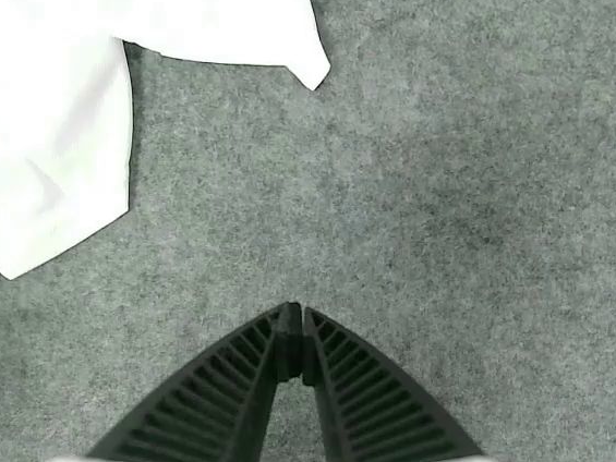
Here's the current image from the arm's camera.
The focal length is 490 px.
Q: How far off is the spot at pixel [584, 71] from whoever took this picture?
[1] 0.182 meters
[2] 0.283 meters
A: 2
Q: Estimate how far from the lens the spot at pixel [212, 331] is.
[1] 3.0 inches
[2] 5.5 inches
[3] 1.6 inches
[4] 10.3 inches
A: 4
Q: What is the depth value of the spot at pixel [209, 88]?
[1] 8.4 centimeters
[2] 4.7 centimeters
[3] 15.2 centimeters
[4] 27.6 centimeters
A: 4
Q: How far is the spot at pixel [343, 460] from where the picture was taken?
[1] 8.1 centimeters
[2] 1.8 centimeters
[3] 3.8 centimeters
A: 1
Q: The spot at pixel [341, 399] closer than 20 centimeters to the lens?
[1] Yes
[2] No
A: 1
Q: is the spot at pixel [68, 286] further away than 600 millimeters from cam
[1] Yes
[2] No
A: 2
